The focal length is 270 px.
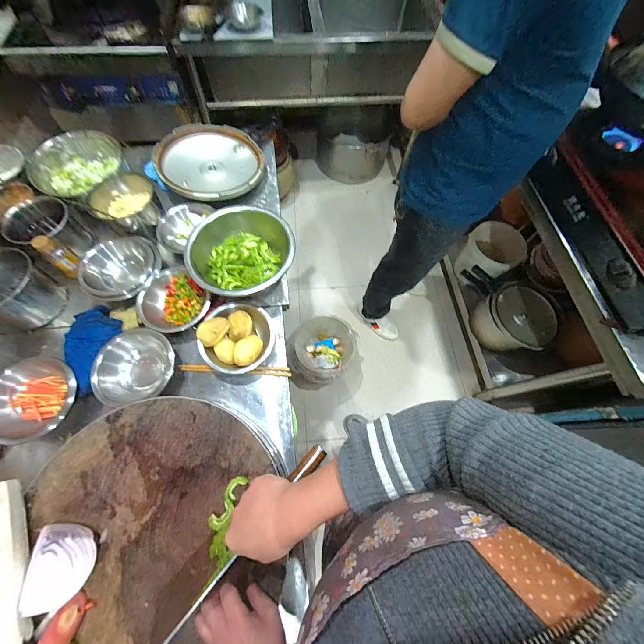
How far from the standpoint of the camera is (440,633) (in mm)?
155

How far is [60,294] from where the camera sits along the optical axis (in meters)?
0.609

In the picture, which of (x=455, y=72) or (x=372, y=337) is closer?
(x=455, y=72)

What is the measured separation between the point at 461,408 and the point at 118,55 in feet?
4.767

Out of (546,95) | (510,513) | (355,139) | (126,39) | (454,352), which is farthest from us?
(355,139)

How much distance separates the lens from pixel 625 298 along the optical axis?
2.185 ft

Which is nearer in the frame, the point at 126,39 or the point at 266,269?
the point at 266,269

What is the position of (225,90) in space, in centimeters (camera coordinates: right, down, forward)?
(-40.0, -96.5, 114.2)

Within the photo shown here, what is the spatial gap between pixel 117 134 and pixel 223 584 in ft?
5.012

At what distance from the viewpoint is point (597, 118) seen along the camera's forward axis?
818 millimetres

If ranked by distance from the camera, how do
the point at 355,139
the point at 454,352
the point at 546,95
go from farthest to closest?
the point at 355,139, the point at 454,352, the point at 546,95

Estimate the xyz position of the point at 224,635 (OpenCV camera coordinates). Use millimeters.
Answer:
(-114, 366, 321)

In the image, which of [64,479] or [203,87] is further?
[203,87]

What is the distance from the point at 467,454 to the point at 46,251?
2.641ft

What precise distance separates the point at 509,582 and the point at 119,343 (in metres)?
0.634

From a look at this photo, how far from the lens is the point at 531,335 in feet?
3.694

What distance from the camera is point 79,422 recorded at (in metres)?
0.529

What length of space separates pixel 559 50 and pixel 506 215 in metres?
1.245

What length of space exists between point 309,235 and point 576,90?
1217 mm

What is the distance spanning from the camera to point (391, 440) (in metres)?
0.279

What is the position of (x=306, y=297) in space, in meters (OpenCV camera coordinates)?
(-0.084, -0.138, 1.527)

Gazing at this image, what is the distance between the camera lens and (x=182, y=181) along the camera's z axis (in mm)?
725

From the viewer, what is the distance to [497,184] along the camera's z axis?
703 mm
